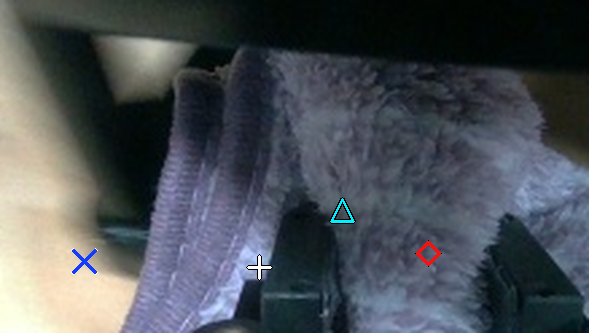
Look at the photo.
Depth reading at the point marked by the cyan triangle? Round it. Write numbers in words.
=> Nine centimetres
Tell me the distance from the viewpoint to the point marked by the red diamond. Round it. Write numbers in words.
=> Nine centimetres
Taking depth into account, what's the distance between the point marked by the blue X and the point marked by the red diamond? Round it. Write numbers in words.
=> Eight centimetres
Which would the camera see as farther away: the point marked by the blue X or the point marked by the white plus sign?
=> The point marked by the blue X
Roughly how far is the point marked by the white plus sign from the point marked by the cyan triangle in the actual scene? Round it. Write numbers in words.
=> Two centimetres
